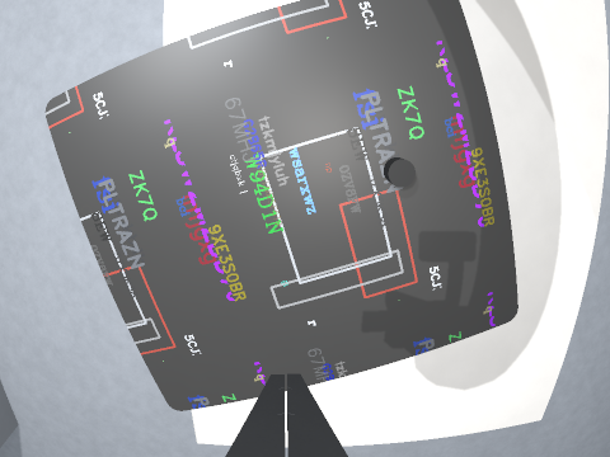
the point at (x=221, y=429) camera distance ... 45.5 centimetres
distance between the point at (x=62, y=333) and the cap at (x=399, y=172) ... 163.3 centimetres
more remote of the point at (x=608, y=147) and the cap at (x=399, y=172) ... the point at (x=608, y=147)
